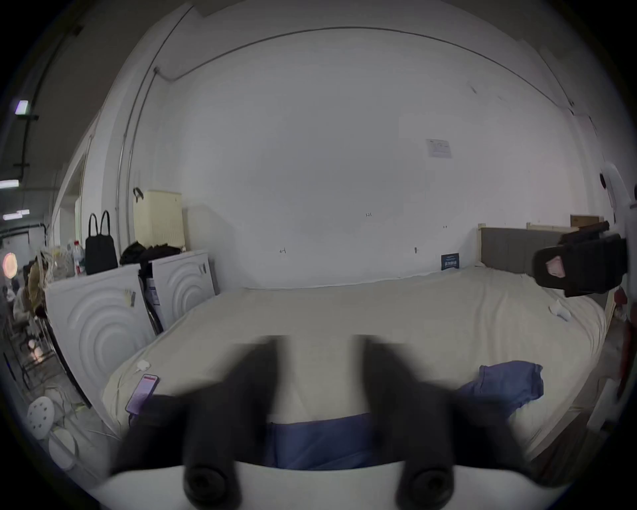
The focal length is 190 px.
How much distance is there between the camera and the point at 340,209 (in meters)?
1.31

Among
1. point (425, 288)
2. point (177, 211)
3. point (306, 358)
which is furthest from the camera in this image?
point (177, 211)

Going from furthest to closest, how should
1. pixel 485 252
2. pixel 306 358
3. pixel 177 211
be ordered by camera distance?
pixel 177 211 → pixel 485 252 → pixel 306 358

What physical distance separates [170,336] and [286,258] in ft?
3.10

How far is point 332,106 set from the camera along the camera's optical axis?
119.6 centimetres

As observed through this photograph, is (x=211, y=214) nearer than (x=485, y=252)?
No

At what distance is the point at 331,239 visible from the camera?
4.402 ft

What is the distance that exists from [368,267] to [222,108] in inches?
77.38

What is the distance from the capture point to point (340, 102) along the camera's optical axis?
1183mm

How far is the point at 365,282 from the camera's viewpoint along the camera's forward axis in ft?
4.41

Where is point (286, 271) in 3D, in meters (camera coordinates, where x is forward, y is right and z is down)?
(1.407, -0.247, 0.120)

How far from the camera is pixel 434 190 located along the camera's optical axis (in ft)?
3.99

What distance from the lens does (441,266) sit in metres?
1.28

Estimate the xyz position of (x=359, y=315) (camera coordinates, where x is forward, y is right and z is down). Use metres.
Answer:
(0.764, 0.174, 0.256)

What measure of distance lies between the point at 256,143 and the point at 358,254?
1.20 meters

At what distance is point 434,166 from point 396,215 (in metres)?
0.54

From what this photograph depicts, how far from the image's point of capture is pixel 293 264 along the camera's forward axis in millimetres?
1393

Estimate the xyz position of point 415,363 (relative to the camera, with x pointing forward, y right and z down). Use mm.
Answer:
(421, 266, 298)

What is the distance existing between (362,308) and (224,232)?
3.997ft

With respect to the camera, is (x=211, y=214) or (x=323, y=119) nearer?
(x=323, y=119)

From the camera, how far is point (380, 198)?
1.27 meters

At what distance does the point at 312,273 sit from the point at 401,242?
698 millimetres
